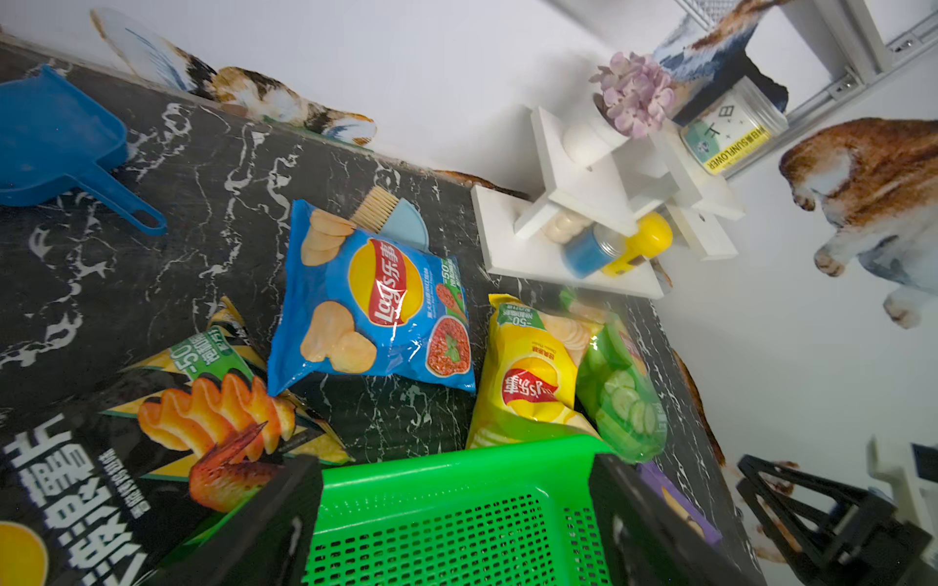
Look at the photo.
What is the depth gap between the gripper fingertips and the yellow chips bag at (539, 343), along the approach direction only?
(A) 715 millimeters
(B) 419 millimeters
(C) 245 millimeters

C

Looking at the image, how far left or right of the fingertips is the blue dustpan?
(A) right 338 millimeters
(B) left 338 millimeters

B

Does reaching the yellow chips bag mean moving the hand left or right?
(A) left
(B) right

B

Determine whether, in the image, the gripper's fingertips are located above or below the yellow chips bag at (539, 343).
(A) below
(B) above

A

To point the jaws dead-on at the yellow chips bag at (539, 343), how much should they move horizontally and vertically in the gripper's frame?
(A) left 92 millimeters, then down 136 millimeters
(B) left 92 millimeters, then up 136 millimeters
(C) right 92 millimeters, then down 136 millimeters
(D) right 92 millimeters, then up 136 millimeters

C

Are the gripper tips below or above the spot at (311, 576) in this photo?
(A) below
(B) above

B

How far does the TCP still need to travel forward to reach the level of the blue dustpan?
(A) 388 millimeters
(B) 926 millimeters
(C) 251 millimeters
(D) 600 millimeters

C

